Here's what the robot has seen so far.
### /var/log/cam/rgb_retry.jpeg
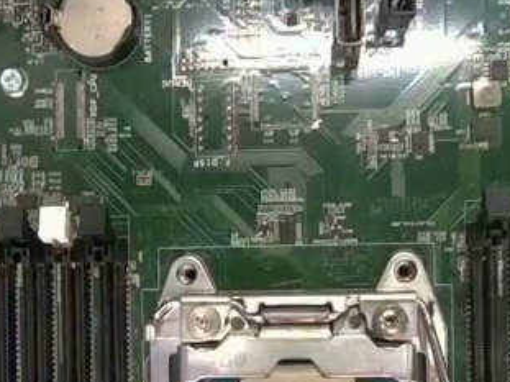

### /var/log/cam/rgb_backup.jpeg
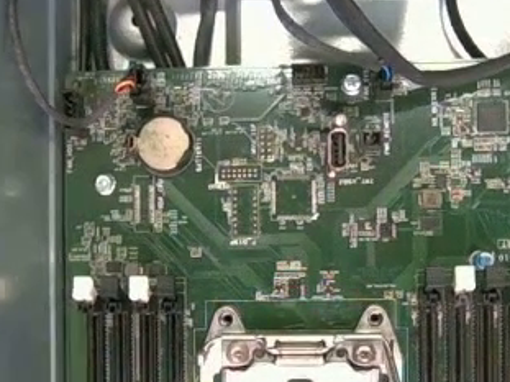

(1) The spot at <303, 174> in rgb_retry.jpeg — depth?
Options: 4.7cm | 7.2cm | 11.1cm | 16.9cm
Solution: 16.9cm
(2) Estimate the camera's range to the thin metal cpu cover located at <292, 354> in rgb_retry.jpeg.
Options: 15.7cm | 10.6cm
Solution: 15.7cm
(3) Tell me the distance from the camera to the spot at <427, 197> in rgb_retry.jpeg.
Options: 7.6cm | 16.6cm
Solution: 16.6cm
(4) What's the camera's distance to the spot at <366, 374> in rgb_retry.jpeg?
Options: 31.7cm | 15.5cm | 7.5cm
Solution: 15.5cm
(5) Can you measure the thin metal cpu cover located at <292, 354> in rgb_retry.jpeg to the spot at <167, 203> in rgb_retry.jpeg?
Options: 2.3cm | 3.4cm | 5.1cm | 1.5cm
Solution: 5.1cm
